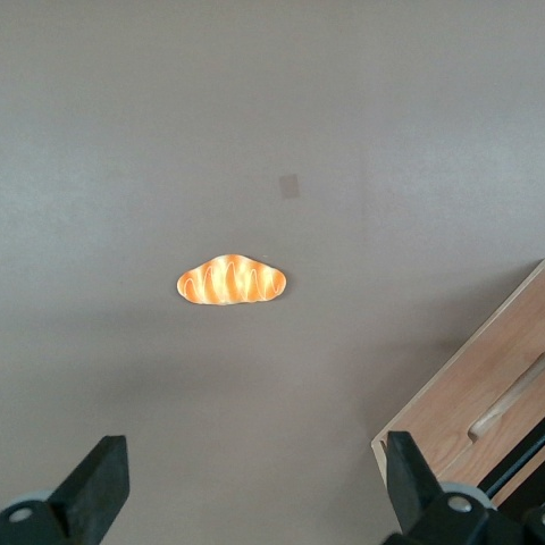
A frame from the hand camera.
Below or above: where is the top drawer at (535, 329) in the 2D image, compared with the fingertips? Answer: Above.
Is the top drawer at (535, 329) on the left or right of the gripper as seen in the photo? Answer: Right.
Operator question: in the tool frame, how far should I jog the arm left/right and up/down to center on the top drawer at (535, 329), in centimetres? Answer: Right 27.3 centimetres, down 4.9 centimetres.
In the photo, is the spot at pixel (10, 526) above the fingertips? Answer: No.
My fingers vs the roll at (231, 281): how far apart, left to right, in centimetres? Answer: Left 5.3 centimetres.
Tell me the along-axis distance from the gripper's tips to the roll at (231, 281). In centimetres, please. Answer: Approximately 36.8 centimetres.
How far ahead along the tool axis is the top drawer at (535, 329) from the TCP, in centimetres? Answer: Approximately 28.7 centimetres.
